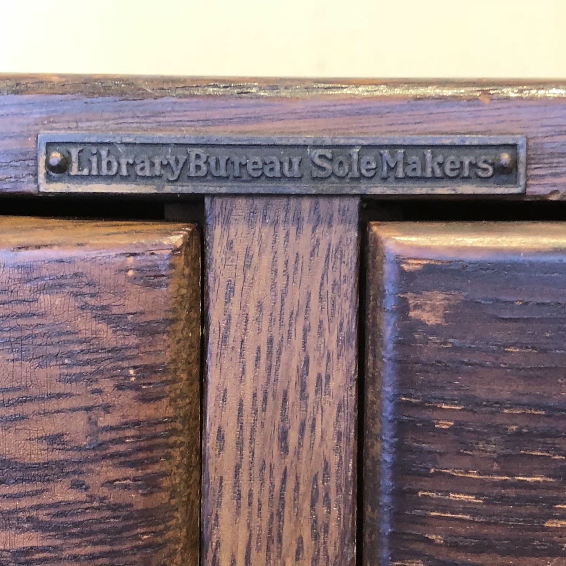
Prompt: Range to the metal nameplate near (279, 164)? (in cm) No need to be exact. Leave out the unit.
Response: 10

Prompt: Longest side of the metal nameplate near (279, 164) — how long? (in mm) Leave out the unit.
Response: 65

